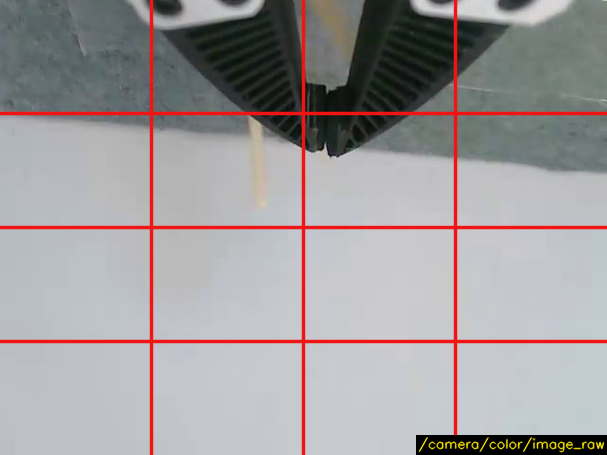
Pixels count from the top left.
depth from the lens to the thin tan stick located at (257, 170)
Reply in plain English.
I'd say 476 millimeters.
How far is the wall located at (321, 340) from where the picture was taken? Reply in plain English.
Approximately 366 millimeters.
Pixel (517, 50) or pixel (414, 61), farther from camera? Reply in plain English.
Pixel (517, 50) is the farther one.
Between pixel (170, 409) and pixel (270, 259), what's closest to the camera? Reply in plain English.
Pixel (170, 409).
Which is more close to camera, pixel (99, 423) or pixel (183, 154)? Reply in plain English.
That would be pixel (99, 423).
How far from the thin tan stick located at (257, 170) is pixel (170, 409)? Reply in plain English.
I get 257 millimeters.
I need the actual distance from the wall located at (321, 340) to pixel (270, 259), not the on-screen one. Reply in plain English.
Looks like 92 millimeters.
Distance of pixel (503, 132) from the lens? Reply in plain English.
Roughly 473 millimeters.
